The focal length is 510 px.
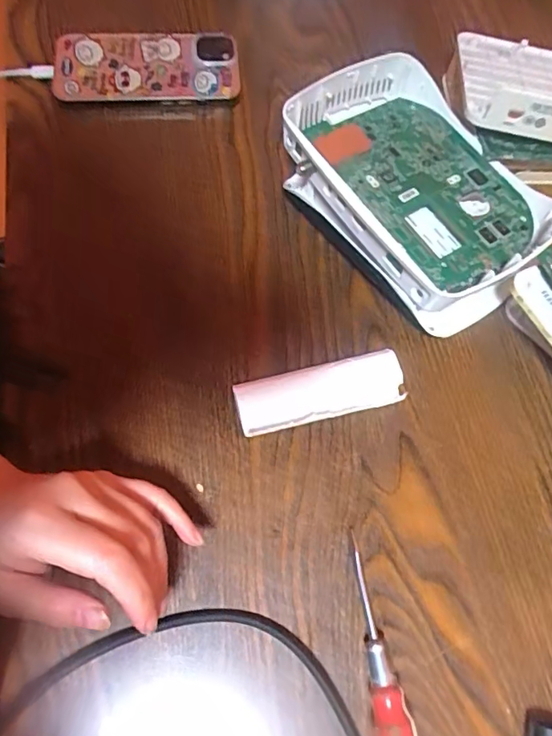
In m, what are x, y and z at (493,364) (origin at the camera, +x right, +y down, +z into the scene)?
(0.144, -0.002, 0.337)

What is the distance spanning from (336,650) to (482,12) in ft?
1.81

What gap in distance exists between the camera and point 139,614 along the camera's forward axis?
21.4 centimetres

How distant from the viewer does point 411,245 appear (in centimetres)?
32.1

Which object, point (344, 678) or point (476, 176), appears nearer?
point (344, 678)

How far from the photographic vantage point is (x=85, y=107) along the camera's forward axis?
400mm

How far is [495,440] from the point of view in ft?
1.04

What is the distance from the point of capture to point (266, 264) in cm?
37.3

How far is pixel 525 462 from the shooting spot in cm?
31.5

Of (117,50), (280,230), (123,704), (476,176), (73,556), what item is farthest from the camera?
(117,50)

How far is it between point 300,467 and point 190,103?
299 millimetres

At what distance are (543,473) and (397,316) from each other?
0.13 meters

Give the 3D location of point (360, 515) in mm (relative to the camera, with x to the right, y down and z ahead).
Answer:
(50, 87, 302)

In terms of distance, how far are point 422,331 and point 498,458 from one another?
0.09 m

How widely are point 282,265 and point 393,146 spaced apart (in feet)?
0.36

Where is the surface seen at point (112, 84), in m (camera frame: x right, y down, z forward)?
(-0.129, -0.224, 0.403)

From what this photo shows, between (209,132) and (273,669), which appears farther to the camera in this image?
(209,132)

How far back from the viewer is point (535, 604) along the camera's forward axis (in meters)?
0.29

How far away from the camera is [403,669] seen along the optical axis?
27.4 cm

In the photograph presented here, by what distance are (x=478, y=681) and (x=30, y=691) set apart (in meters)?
0.23

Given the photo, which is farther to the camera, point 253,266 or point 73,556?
point 253,266

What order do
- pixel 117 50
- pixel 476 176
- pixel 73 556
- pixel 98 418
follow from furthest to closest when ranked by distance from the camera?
1. pixel 117 50
2. pixel 476 176
3. pixel 98 418
4. pixel 73 556

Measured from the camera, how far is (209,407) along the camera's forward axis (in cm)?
32.1
